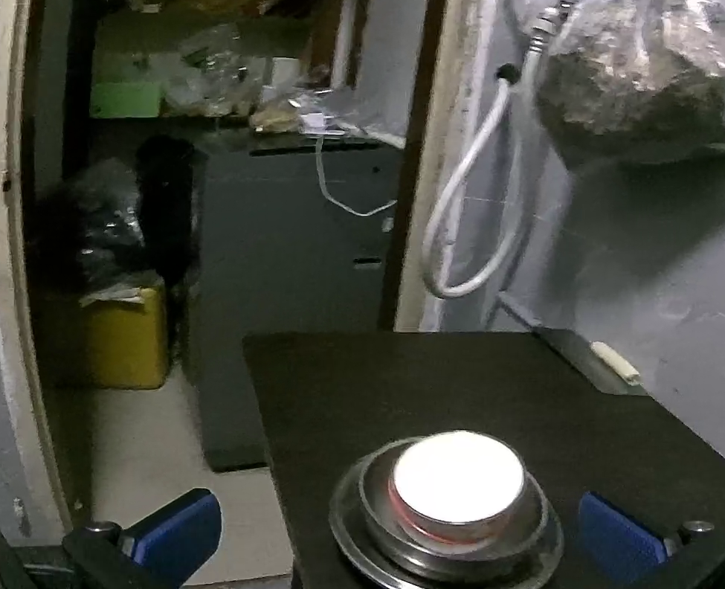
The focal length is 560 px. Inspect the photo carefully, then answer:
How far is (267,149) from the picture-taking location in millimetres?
1212

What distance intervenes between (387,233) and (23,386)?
895mm

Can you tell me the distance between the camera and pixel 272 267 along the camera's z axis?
1300mm

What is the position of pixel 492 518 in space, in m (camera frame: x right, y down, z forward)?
(0.079, 0.136, 0.312)

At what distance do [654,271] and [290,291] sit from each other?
0.884 m

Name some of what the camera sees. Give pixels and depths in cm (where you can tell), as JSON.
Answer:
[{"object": "white hose", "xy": [439, 217], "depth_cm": 80.3}, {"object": "open doorway", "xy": [214, 144]}, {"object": "steel plate", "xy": [445, 572], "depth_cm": 30.5}, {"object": "white bowl", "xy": [459, 481], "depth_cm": 34.0}, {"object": "hanging plastic bag", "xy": [654, 77], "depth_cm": 47.9}, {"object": "steel bowl", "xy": [528, 520], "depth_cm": 33.3}]

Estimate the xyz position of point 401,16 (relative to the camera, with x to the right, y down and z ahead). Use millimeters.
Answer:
(102, -841, 1522)

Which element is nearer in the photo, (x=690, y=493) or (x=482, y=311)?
(x=690, y=493)

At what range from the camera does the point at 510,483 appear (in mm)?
333

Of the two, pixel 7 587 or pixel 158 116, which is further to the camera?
pixel 158 116

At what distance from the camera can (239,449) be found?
1472mm

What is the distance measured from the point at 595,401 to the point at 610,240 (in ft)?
0.816

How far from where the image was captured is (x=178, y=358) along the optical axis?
1958 millimetres

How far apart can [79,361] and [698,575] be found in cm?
190.9

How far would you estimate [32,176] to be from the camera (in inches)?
32.56

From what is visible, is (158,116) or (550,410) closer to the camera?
(550,410)

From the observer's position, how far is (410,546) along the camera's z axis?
311 mm

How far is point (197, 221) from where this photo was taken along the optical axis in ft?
4.079
